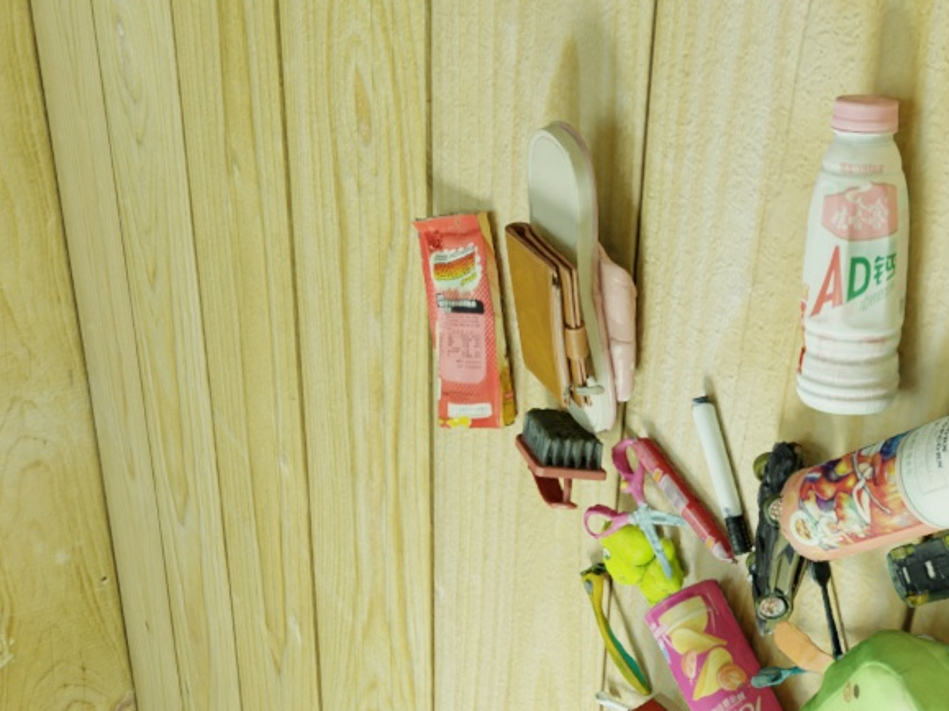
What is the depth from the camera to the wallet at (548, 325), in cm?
122.4
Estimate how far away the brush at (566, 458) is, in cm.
134.9
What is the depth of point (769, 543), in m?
1.102
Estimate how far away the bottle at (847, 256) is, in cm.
95.9
